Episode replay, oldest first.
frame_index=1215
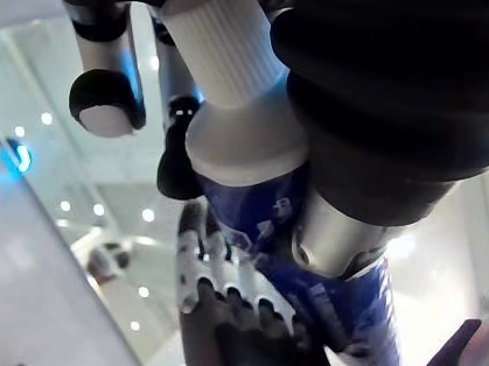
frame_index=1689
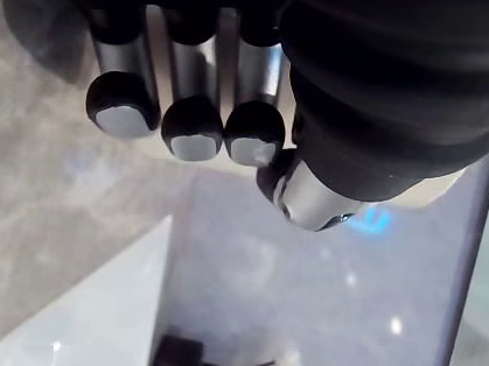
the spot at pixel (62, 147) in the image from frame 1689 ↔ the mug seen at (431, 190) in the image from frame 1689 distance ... 158 mm
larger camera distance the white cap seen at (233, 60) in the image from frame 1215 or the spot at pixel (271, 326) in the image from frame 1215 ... The spot at pixel (271, 326) in the image from frame 1215
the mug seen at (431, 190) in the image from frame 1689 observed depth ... 165 mm
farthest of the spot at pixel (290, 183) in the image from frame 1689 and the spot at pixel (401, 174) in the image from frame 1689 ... The spot at pixel (290, 183) in the image from frame 1689
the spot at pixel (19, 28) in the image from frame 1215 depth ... 450 mm
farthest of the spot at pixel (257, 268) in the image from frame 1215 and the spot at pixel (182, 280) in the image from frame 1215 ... The spot at pixel (182, 280) in the image from frame 1215
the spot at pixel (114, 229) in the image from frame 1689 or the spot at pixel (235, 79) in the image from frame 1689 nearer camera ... The spot at pixel (235, 79) in the image from frame 1689
